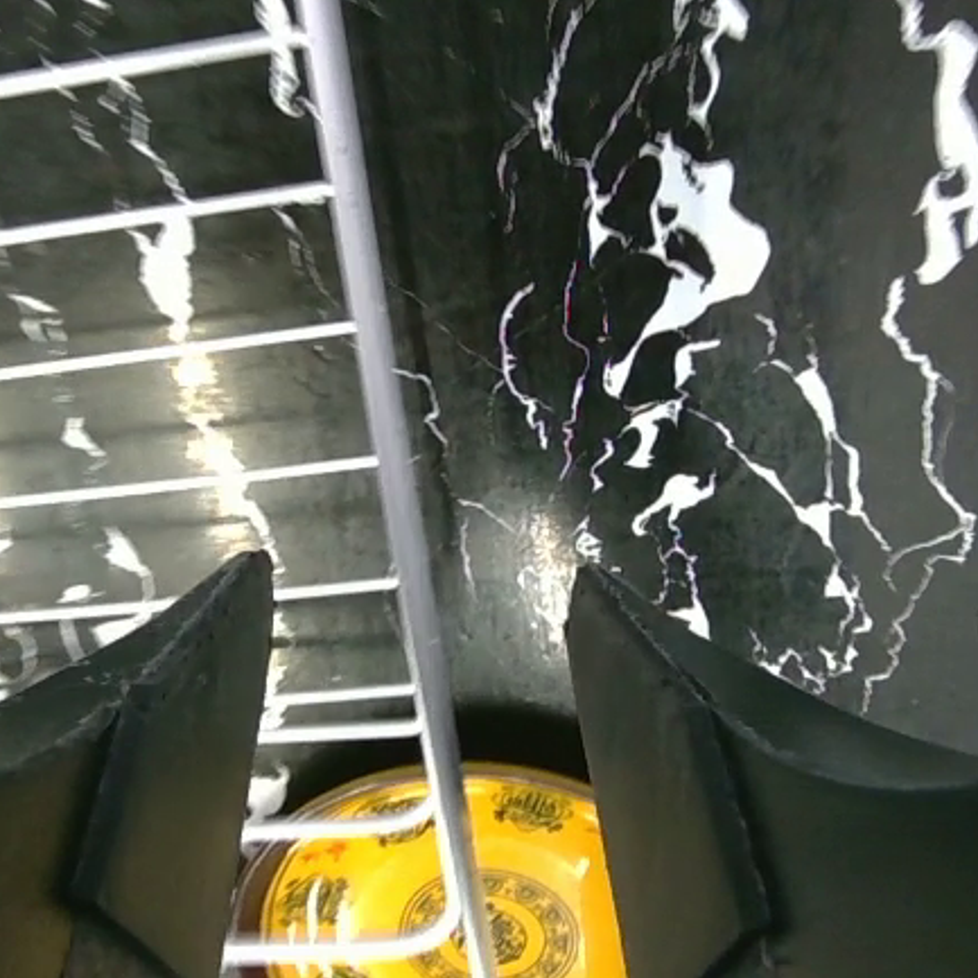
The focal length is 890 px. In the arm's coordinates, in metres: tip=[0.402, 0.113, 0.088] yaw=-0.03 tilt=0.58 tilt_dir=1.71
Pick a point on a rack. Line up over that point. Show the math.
Rack: pixel (319, 39)
Spot straight below the gripper: (449, 453)
Gap right in the picture: about -0.028 m
Gap up in the picture: about 0.095 m
Picture right, in the arm's axes = (cos(yaw), sin(yaw)) = (cos(-0.03), sin(-0.03)) = (1.000, -0.030)
Picture up, in the arm's axes = (-sin(yaw), cos(yaw)) = (0.030, 1.000)
Move = gap right * picture right + gap up * picture up = -0.028 * (1.000, -0.030) + 0.095 * (0.030, 1.000) = (-0.025, 0.096) m
Goal = tip + move = (0.402, 0.113) + (-0.025, 0.096) = (0.377, 0.209) m
Distance to move = sqrt((-0.025)^2 + 0.096^2) = 0.099 m
Lined up before moving (within 0.02 m)? 0.099 >= 0.02, so no
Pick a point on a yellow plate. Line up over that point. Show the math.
Yellow plate: pixel (319, 888)
Spot straight below the gripper: (449, 453)
Gap right in the picture: about -0.040 m
Gap up in the picture: about -0.141 m
Picture right, in the arm's axes = (cos(yaw), sin(yaw)) = (cos(-0.03), sin(-0.03)) = (1.000, -0.030)
Picture up, in the arm's axes = (-sin(yaw), cos(yaw)) = (0.030, 1.000)
Move = gap right * picture right + gap up * picture up = -0.040 * (1.000, -0.030) + (-0.141) * (0.030, 1.000) = (-0.044, -0.140) m
Goal = tip + move = (0.402, 0.113) + (-0.044, -0.140) = (0.358, -0.027) m
Distance to move = sqrt((-0.044)^2 + (-0.140)^2) = 0.147 m
Lined up before moving (within 0.02 m)? 0.147 >= 0.02, so no
